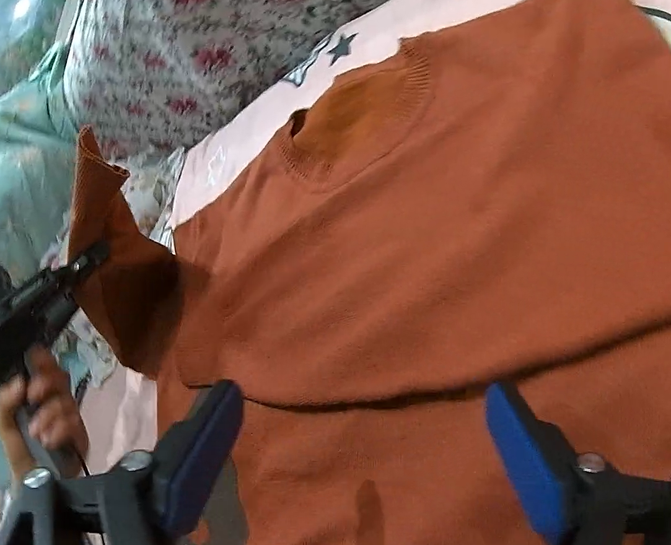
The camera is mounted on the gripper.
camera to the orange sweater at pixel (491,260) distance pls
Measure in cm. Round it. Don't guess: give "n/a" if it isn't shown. 16 cm
